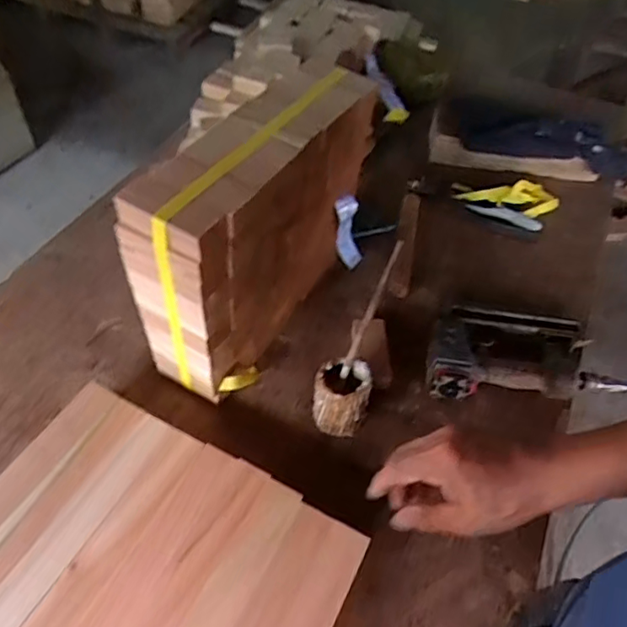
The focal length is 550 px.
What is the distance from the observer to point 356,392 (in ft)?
2.161

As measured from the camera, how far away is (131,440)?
2.179ft

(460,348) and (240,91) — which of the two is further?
(240,91)

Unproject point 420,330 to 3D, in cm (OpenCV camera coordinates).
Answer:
(15.5, 2.5, 79.5)

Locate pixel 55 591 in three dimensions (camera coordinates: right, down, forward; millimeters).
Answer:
(-252, 270, 537)

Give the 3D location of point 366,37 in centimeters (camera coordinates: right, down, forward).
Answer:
(12.9, -67.4, 134.6)

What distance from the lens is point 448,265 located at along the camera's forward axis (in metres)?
0.918

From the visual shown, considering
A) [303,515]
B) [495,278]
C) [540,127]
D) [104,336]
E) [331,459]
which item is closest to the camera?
[303,515]

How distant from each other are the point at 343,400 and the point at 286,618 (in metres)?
0.237

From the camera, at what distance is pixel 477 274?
918 mm

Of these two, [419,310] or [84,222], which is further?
[84,222]

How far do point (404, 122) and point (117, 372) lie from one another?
866 millimetres

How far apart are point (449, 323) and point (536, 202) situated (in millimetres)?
399

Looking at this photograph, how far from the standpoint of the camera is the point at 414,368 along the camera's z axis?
0.764 meters

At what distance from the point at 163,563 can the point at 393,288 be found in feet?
1.649

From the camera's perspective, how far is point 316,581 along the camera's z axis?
1.834ft

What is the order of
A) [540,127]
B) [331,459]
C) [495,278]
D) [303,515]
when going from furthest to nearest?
1. [540,127]
2. [495,278]
3. [331,459]
4. [303,515]

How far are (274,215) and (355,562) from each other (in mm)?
388

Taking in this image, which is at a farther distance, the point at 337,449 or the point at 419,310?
the point at 419,310

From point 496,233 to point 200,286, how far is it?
24.50 inches

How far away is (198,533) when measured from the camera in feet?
1.868

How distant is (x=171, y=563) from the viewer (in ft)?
1.817

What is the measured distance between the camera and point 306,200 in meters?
0.686
